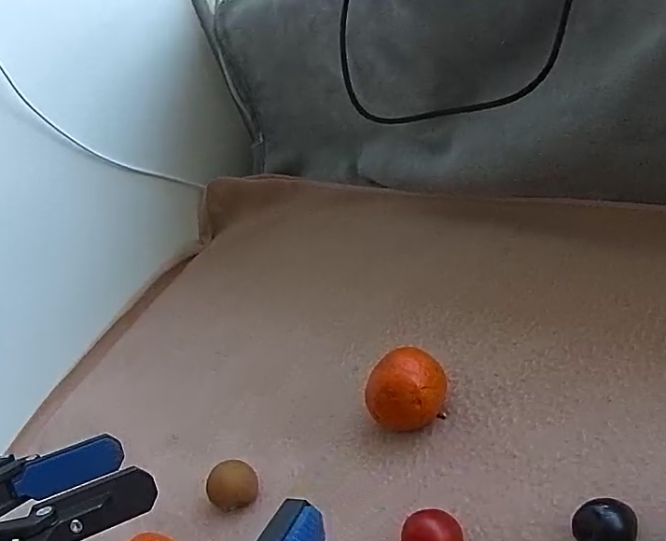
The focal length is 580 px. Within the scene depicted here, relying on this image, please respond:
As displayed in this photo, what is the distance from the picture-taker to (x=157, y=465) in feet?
1.080

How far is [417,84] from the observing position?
0.369 m

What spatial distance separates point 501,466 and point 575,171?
183 mm

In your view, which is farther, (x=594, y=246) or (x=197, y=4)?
(x=197, y=4)

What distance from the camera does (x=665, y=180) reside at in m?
0.281

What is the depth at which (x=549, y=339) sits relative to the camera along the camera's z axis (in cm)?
27.8

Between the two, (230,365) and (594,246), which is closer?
(594,246)

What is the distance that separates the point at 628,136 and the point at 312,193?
279mm

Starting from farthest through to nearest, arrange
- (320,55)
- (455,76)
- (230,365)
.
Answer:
(320,55)
(230,365)
(455,76)

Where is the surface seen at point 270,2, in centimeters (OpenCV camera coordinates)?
(-6.4, -21.9, 43.8)

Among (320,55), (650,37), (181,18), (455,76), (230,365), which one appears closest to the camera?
(650,37)

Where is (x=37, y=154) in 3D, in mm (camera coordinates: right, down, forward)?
(-248, -101, 424)

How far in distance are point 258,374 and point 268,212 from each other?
19.9cm

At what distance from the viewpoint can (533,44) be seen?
299 mm

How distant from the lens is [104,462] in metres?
0.261

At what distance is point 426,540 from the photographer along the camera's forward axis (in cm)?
20.2

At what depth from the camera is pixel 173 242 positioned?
53.2 cm

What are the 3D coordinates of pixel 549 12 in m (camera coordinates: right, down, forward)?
(0.109, -0.147, 0.281)

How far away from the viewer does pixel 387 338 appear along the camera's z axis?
0.334 metres

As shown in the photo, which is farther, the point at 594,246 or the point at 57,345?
the point at 57,345

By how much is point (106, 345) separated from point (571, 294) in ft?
1.249

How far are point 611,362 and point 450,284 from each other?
4.70 inches

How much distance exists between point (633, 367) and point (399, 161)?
0.247m
